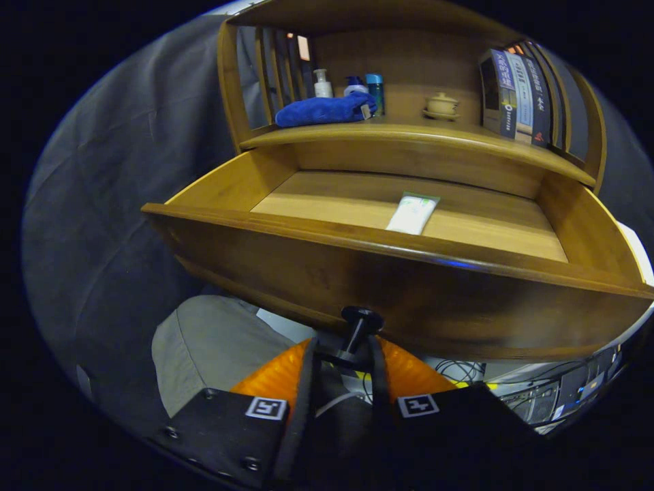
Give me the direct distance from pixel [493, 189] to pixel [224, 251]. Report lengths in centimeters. 40.8 cm
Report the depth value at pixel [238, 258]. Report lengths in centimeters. 14.1 cm
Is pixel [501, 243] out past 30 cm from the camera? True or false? false
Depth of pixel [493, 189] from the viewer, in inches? 11.7 in
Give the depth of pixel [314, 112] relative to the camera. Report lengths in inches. 13.2 in
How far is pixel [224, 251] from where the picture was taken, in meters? 0.145 m
